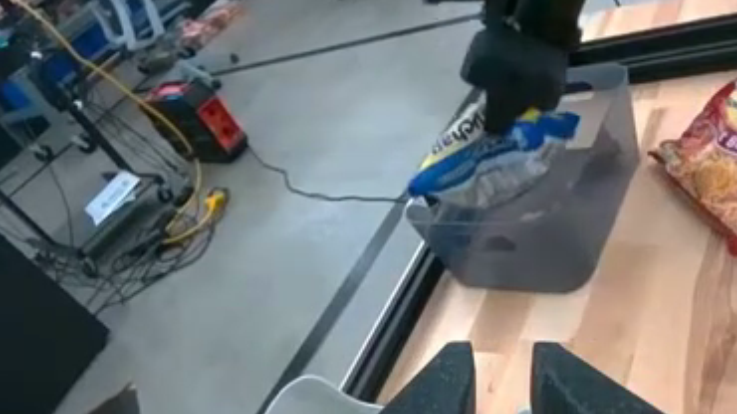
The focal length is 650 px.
whats closer to the camera pixel (x=242, y=241) or pixel (x=702, y=393)
Answer:
Pixel (x=702, y=393).
depth check: pixel (x=212, y=34) beyond pixel (x=399, y=142)? Write 1 for yes and 0 for no.
Answer:
1
Is pixel (x=275, y=42) farther from the camera than pixel (x=24, y=363)? Write 1 for yes and 0 for no.
Answer:
1
Tell me the distance from the viewpoint to pixel (x=10, y=315). Measure in cm. Round it.
Answer:
230 cm.
